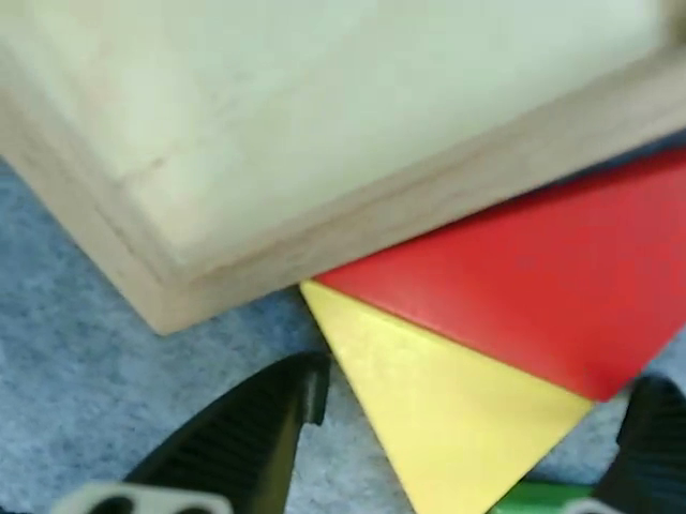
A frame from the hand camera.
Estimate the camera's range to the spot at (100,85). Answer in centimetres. Somewhere near 8.8 cm.
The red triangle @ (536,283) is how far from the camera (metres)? It's about 0.099 m away.
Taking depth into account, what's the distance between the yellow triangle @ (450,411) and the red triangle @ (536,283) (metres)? My estimate is 0.035 m.
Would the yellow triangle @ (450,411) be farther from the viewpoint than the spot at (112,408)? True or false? False
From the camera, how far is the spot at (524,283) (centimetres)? Somewhere near 9.9 cm.
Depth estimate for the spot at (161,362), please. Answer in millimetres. Roughly 121 mm from the viewpoint.
